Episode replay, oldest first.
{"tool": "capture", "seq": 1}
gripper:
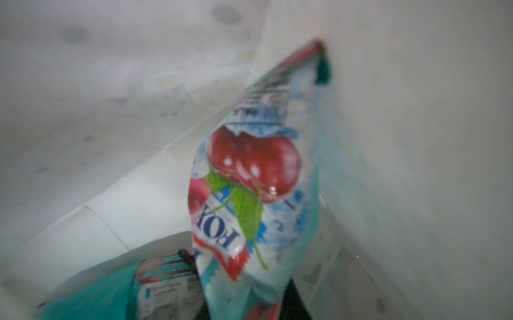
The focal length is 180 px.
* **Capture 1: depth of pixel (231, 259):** 66 mm
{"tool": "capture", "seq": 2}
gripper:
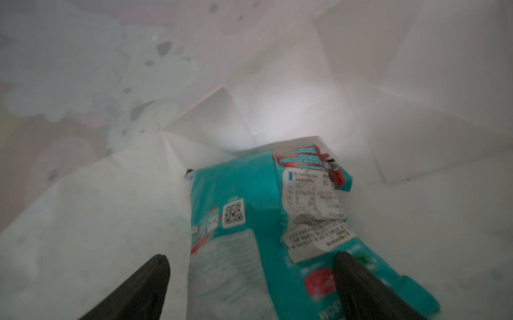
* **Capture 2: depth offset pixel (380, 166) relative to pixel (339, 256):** 45 mm
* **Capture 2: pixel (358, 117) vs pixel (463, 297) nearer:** Pixel (463, 297)
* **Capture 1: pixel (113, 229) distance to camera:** 152 mm
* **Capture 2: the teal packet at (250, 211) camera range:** 113 mm
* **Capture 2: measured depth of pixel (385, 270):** 88 mm
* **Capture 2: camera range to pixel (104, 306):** 61 mm
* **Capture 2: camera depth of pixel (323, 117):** 165 mm
